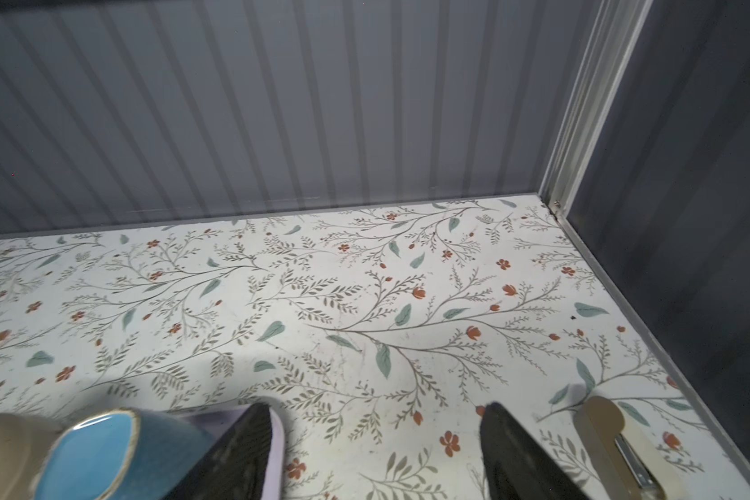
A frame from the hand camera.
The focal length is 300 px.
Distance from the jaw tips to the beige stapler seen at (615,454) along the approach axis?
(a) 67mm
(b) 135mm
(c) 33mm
a
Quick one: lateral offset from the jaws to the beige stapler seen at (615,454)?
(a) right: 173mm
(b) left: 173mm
a
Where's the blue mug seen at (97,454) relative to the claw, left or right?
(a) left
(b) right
a
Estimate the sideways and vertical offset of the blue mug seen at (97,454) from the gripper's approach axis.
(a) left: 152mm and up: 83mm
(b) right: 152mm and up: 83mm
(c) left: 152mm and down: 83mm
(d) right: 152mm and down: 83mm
c
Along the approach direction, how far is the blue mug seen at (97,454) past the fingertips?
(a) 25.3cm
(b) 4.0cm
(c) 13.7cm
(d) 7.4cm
b
